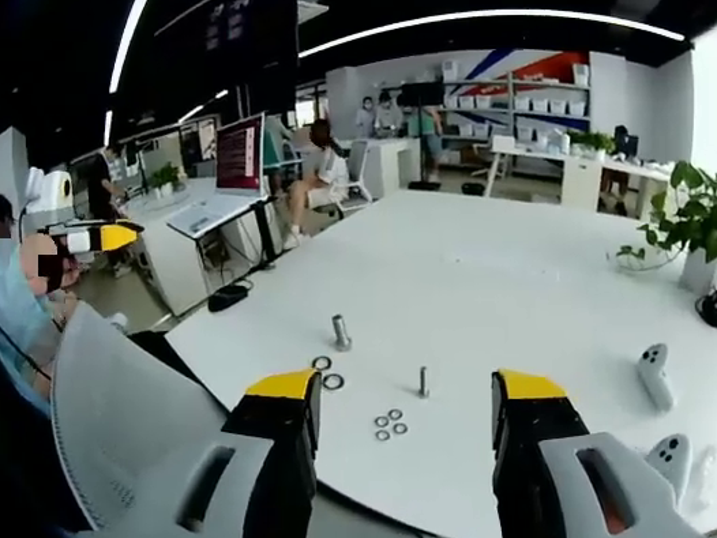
Between point (438, 181) and point (327, 484), the one more in the foreground is point (327, 484).
In camera coordinates, point (187, 384) has a depth of 0.40 m.
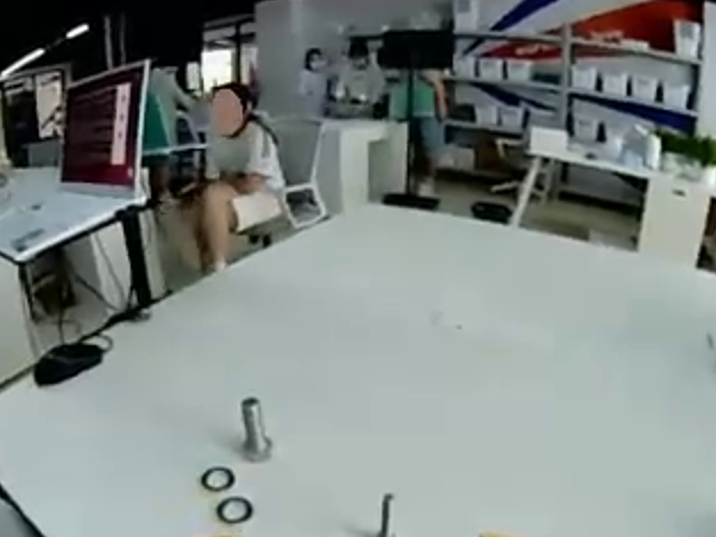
Between point (257, 268) and point (435, 241), the one more in the foreground is point (257, 268).
In camera coordinates, point (534, 444) has a depth of 0.47 m.
